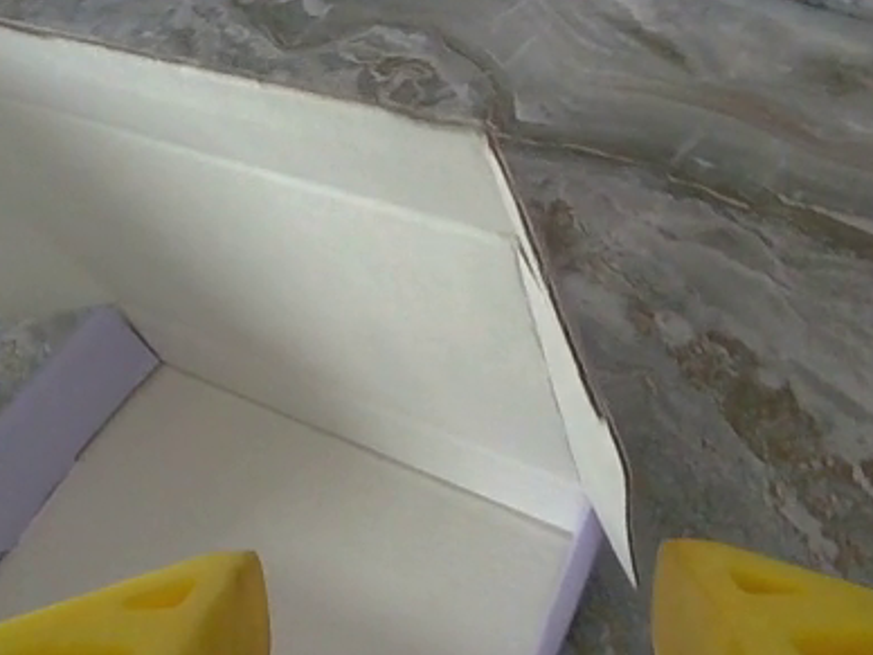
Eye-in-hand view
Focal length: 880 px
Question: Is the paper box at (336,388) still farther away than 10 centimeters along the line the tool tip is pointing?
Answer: Yep.

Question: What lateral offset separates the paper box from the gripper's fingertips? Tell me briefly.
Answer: Just about 3.6 centimeters left.

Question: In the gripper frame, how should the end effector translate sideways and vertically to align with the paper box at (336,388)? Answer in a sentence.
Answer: Shift 3.6 centimeters left and 8.3 centimeters down.

